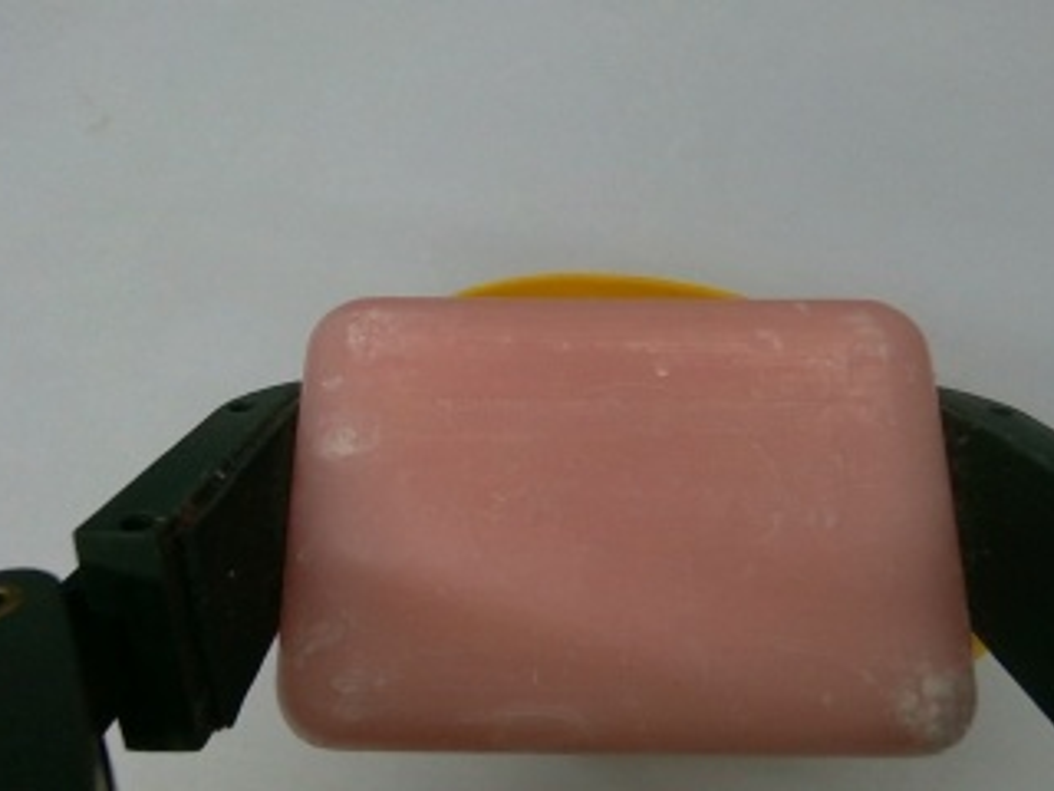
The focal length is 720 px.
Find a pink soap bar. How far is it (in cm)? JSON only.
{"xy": [624, 535], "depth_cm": 7.8}
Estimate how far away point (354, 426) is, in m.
0.082
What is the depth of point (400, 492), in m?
0.080
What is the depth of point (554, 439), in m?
0.081
